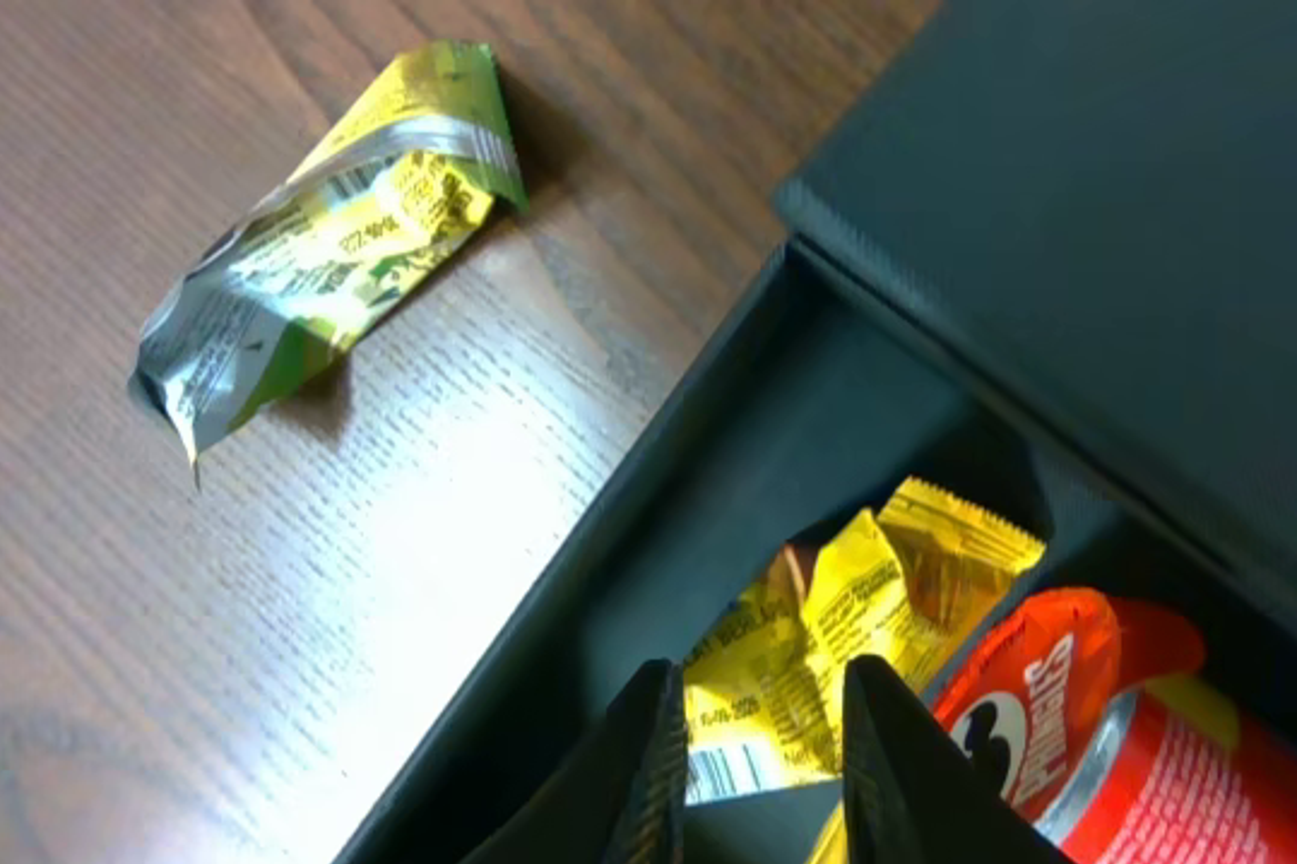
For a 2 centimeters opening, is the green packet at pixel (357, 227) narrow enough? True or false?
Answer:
false
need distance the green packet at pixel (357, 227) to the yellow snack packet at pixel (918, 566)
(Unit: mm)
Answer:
140 millimeters
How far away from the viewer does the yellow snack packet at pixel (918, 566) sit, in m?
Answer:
0.160 meters
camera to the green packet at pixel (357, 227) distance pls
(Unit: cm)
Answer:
16.8 centimeters
